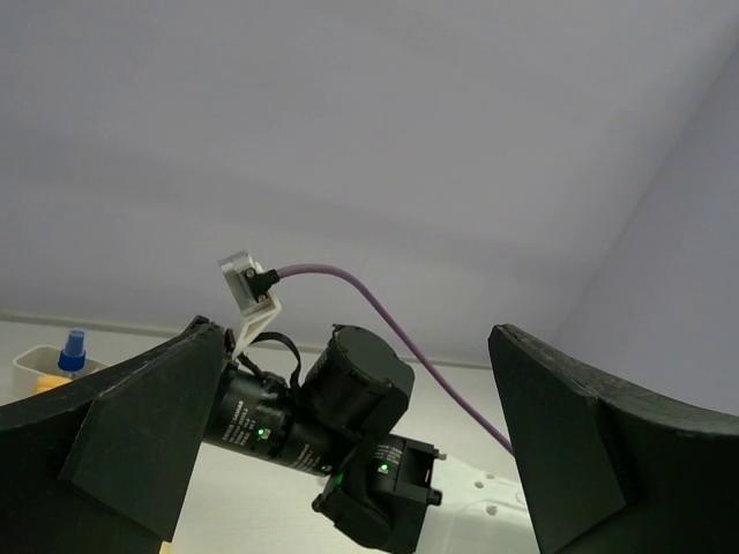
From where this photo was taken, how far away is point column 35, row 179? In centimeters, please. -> 61.6
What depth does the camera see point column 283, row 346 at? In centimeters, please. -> 84.2
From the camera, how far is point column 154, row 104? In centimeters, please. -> 61.7
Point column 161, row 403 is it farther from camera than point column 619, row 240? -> no
